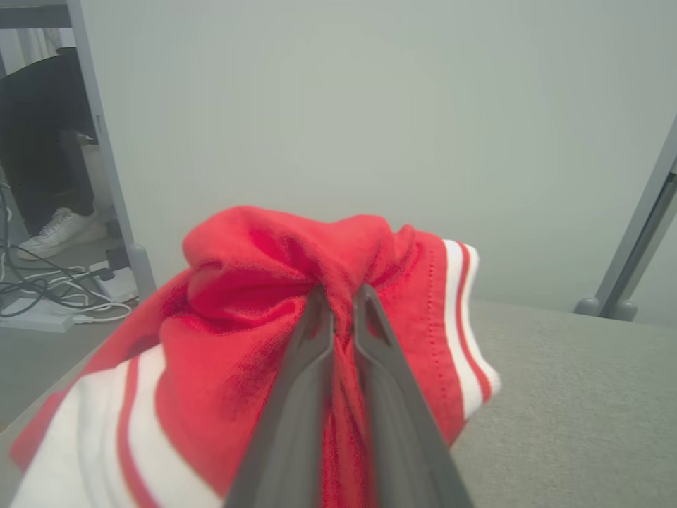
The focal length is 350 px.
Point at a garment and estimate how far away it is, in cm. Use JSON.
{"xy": [35, 104], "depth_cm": 99.9}
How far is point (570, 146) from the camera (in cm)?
55.4
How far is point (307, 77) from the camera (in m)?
0.56
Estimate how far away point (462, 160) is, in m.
0.59
